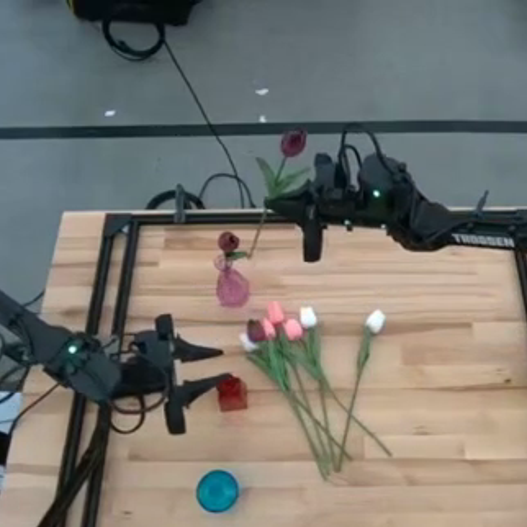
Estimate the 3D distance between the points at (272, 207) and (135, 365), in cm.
32.7
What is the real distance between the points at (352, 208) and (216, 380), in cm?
34.2
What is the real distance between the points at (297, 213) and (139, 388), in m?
0.364
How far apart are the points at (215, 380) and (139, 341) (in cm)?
13.1
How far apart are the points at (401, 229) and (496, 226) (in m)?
0.137
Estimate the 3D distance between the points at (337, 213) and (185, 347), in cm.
32.0
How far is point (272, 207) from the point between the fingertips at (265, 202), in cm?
1.6
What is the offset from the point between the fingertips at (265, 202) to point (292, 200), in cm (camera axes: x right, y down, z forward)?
4.3, -0.2, -0.2
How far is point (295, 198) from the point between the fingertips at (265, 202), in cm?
4.9
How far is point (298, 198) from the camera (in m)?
0.847
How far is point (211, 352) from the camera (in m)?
0.844
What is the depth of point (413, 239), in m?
0.800
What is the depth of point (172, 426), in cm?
75.6
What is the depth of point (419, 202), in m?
0.820
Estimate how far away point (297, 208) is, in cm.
82.5
